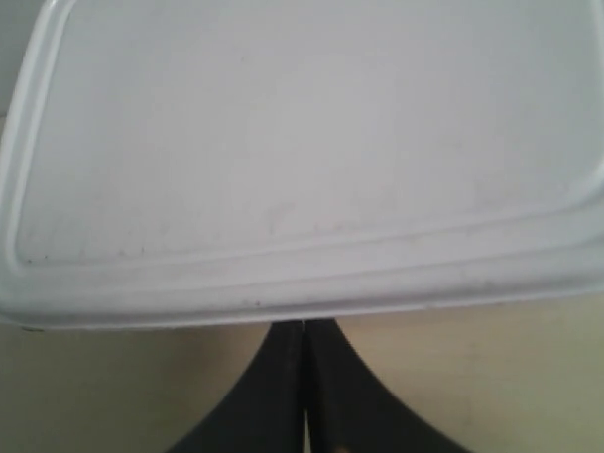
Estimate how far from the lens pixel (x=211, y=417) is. Around 74 mm.
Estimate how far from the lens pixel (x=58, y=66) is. Around 192 mm.
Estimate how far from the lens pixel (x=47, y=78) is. Around 191 mm.
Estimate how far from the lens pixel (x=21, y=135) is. Around 181 mm.
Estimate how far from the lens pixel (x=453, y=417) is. Around 146 mm.
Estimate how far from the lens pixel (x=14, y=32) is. Around 219 mm.
